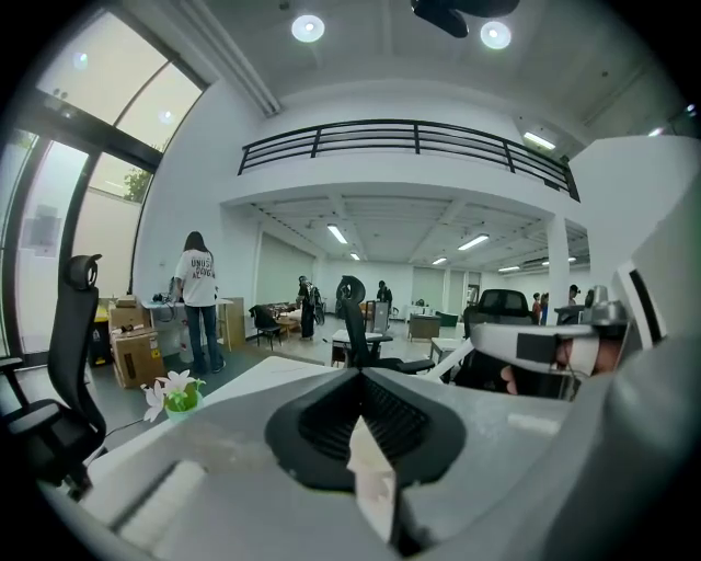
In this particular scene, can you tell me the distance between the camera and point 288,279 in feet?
15.048

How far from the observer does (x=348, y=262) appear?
4.816 meters

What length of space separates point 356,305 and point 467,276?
464.3cm

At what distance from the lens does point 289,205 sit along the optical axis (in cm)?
283.2

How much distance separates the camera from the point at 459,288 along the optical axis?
429.9cm

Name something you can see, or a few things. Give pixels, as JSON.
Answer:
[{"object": "person", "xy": [199, 295]}]

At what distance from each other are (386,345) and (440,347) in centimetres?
201.5

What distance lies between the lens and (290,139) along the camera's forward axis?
83.89 inches

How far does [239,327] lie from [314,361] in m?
1.648

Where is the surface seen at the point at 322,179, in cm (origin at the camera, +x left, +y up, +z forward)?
(39.6, 131.8, 185.2)

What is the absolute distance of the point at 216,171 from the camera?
1.914 m

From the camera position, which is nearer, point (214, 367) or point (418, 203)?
point (214, 367)

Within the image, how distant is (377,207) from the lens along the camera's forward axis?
8.920 feet

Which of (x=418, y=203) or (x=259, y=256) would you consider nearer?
(x=418, y=203)

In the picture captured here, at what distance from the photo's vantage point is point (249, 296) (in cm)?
312.5

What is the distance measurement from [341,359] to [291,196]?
234.6 centimetres

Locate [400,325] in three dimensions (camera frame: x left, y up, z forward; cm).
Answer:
(-133.3, -121.9, 459.4)

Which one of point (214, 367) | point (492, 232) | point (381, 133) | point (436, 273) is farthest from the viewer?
point (436, 273)
